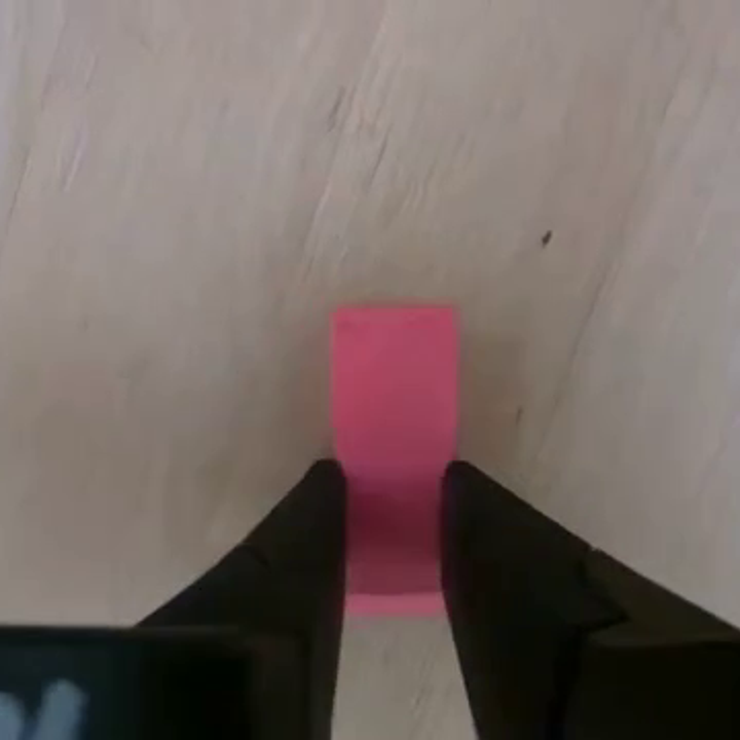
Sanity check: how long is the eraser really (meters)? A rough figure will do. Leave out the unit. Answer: 0.04
